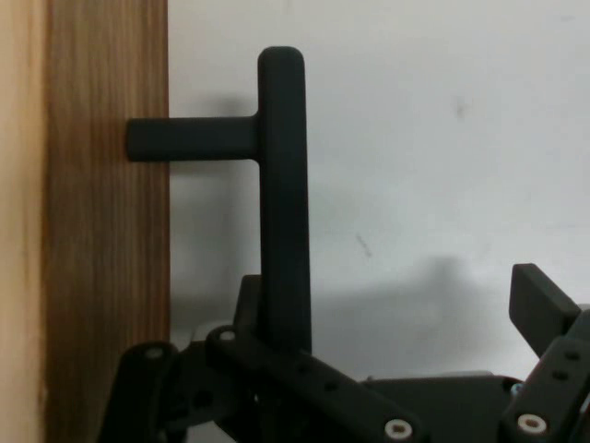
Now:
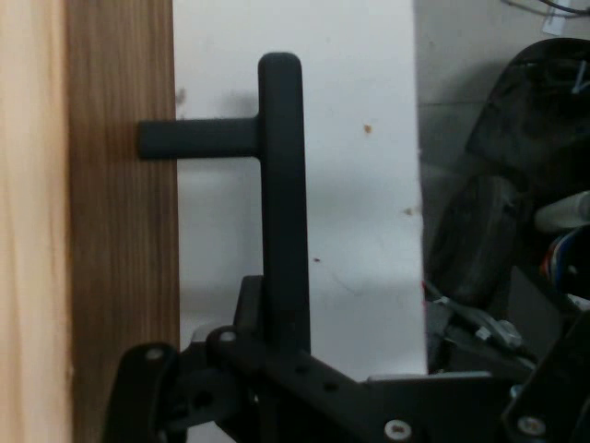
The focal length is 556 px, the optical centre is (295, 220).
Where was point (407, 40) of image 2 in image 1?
out of view
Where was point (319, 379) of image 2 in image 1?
on the gripper
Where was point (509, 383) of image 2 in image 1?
on the gripper
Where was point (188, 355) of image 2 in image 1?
on the gripper
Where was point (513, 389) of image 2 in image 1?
on the gripper
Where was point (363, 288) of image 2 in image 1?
out of view
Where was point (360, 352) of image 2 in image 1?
out of view
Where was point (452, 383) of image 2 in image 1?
on the gripper
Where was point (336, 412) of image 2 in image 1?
on the gripper
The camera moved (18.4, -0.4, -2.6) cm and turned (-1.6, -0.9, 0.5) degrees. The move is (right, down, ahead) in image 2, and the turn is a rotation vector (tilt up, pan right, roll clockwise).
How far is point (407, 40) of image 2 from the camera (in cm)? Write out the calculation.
In image 1: out of view, so can't triangulate
Depth ≈ 24.5 cm
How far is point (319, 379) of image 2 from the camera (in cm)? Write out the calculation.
In image 1: it moves with the camera, so can't triangulate
Depth ≈ 11.0 cm
